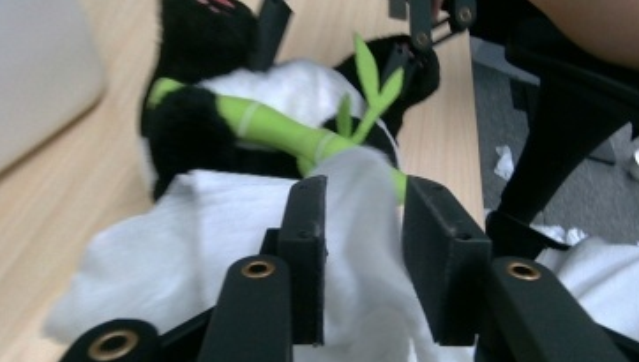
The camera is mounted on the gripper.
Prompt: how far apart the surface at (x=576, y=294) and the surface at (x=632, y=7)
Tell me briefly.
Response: roughly 23.5 centimetres

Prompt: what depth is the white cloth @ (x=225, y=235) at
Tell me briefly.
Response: Somewhere near 11.3 centimetres.

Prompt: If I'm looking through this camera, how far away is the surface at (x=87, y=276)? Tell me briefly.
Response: 11.4 centimetres.

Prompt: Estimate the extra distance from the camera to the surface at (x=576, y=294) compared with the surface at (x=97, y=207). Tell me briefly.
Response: 5.8 centimetres farther.

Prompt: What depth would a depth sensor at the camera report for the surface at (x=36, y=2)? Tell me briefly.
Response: I'd say 21.5 centimetres.

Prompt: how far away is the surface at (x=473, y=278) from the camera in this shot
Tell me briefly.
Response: It's roughly 7.2 centimetres from the lens.

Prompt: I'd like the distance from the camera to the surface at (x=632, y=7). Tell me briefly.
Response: About 29.5 centimetres from the camera.

